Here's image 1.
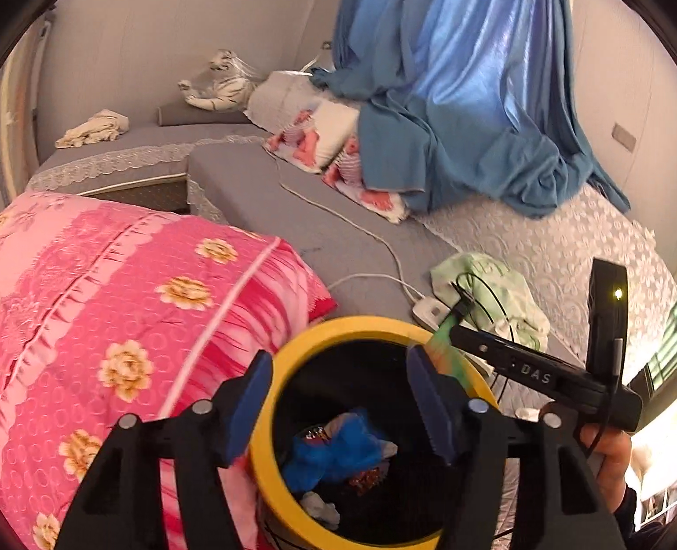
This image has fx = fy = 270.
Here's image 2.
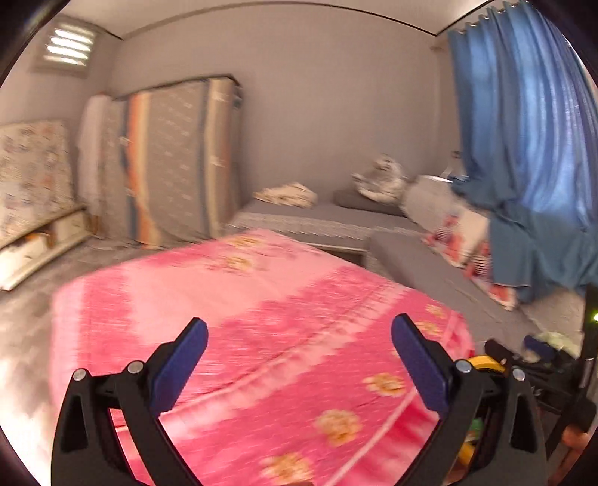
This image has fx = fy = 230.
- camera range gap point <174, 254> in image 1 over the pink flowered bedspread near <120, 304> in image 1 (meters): 0.068
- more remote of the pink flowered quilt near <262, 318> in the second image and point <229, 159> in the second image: point <229, 159> in the second image
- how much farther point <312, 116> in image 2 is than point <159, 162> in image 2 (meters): 0.342
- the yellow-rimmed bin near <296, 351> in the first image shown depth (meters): 0.251
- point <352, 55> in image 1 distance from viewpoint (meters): 1.269
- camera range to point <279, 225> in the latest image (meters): 1.534
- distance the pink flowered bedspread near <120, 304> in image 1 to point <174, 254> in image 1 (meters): 0.085
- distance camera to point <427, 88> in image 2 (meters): 1.864
